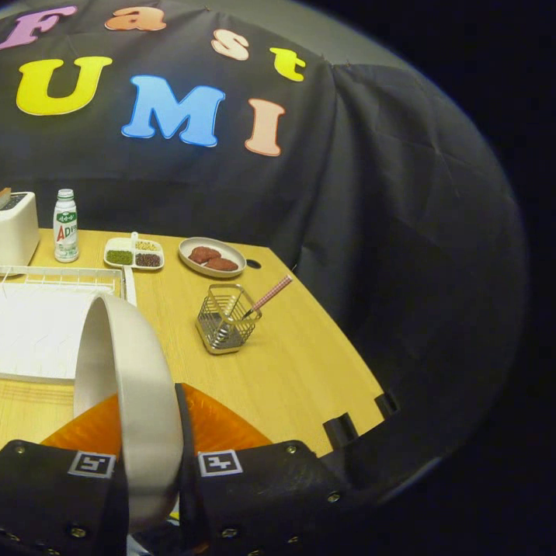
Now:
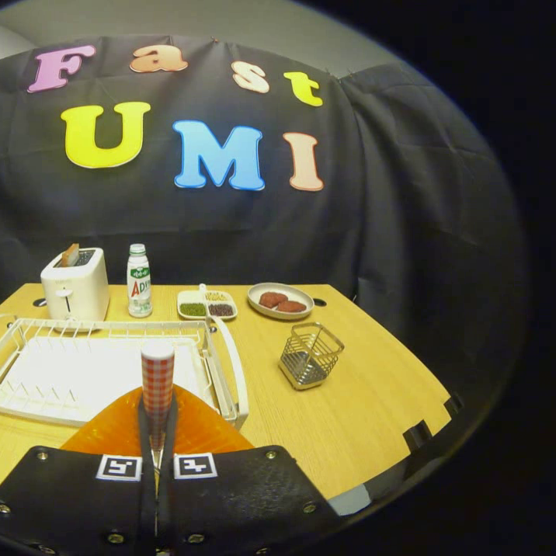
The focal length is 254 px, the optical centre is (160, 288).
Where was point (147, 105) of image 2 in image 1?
[109, 60]
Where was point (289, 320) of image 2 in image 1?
[216, 278]
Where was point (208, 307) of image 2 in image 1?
[135, 256]
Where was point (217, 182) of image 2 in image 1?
[167, 134]
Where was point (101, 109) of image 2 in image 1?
[61, 62]
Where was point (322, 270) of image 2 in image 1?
[264, 233]
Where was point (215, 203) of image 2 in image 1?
[161, 155]
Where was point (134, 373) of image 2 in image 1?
[48, 322]
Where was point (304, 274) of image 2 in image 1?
[244, 234]
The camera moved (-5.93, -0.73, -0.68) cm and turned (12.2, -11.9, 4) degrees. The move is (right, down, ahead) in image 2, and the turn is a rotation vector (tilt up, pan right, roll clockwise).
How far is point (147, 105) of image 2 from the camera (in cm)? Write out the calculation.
Match in image 1: (109, 60)
Lens distortion: too large to triangulate
Estimated depth: about 68.1 cm
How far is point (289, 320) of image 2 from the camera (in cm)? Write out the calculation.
Match in image 1: (216, 278)
Lens distortion: too large to triangulate
Estimated depth: about 58.1 cm
